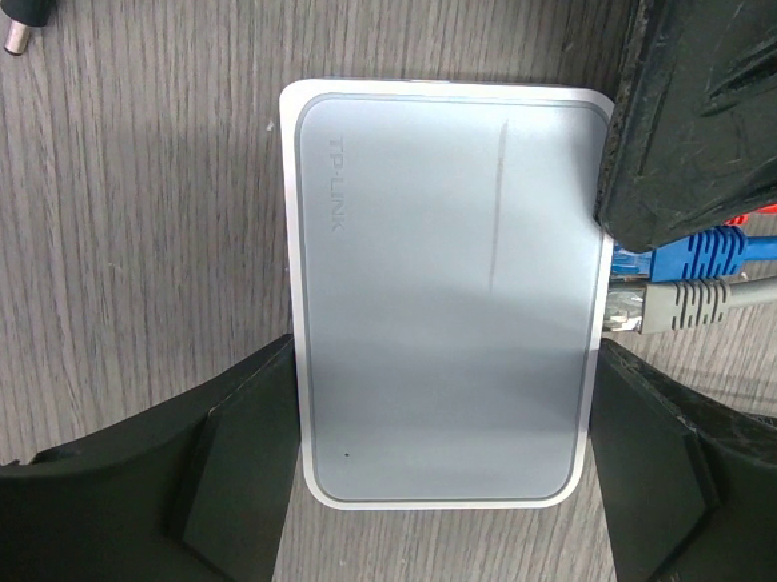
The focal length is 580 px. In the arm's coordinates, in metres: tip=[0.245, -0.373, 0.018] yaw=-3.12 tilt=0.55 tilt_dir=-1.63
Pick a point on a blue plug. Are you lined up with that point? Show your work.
Blue plug: at (689, 255)
Where the gripper would land: (441, 345)
Error right in the image: about 0.057 m
Error up in the image: about 0.027 m
Image right, in the arm's axes = (cos(yaw), sin(yaw)) = (cos(-3.12), sin(-3.12)) = (-1.000, -0.022)
Image up, in the arm's axes = (-sin(yaw), cos(yaw)) = (0.022, -1.000)
Move = error right * image right + error up * image up = 0.057 * (-1.000, -0.022) + 0.027 * (0.022, -1.000) = (-0.056, -0.028) m
Goal = tip + move = (0.245, -0.373) + (-0.056, -0.028) = (0.189, -0.401) m
Length of the move = sqrt((-0.056)^2 + (-0.028)^2) = 0.063 m
Lined up (within 0.02 m)? 0.063 >= 0.02, so no
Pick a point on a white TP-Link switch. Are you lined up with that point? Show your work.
White TP-Link switch: at (442, 287)
Where the gripper would land: (441, 345)
Error right in the image: about 0.000 m
Error up in the image: about 0.023 m
Image right, in the arm's axes = (cos(yaw), sin(yaw)) = (cos(-3.12), sin(-3.12)) = (-1.000, -0.022)
Image up, in the arm's axes = (-sin(yaw), cos(yaw)) = (0.022, -1.000)
Move = error right * image right + error up * image up = 0.000 * (-1.000, -0.022) + 0.023 * (0.022, -1.000) = (0.001, -0.023) m
Goal = tip + move = (0.245, -0.373) + (0.001, -0.023) = (0.246, -0.396) m
Length of the move = sqrt(0.001^2 + (-0.023)^2) = 0.023 m
Lined up (within 0.02 m)? 0.023 >= 0.02, so no
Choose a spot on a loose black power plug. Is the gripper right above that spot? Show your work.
Loose black power plug: at (28, 0)
Where the gripper would land: (441, 345)
Error right in the image: about -0.081 m
Error up in the image: about 0.081 m
Image right, in the arm's axes = (cos(yaw), sin(yaw)) = (cos(-3.12), sin(-3.12)) = (-1.000, -0.022)
Image up, in the arm's axes = (-sin(yaw), cos(yaw)) = (0.022, -1.000)
Move = error right * image right + error up * image up = -0.081 * (-1.000, -0.022) + 0.081 * (0.022, -1.000) = (0.083, -0.079) m
Goal = tip + move = (0.245, -0.373) + (0.083, -0.079) = (0.328, -0.452) m
Length of the move = sqrt(0.083^2 + (-0.079)^2) = 0.115 m
Lined up (within 0.02 m)? 0.115 >= 0.02, so no
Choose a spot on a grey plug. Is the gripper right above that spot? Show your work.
Grey plug: at (676, 303)
Where the gripper would land: (441, 345)
Error right in the image: about 0.056 m
Error up in the image: about 0.015 m
Image right, in the arm's axes = (cos(yaw), sin(yaw)) = (cos(-3.12), sin(-3.12)) = (-1.000, -0.022)
Image up, in the arm's axes = (-sin(yaw), cos(yaw)) = (0.022, -1.000)
Move = error right * image right + error up * image up = 0.056 * (-1.000, -0.022) + 0.015 * (0.022, -1.000) = (-0.056, -0.016) m
Goal = tip + move = (0.245, -0.373) + (-0.056, -0.016) = (0.189, -0.389) m
Length of the move = sqrt((-0.056)^2 + (-0.016)^2) = 0.058 m
Lined up (within 0.02 m)? 0.058 >= 0.02, so no
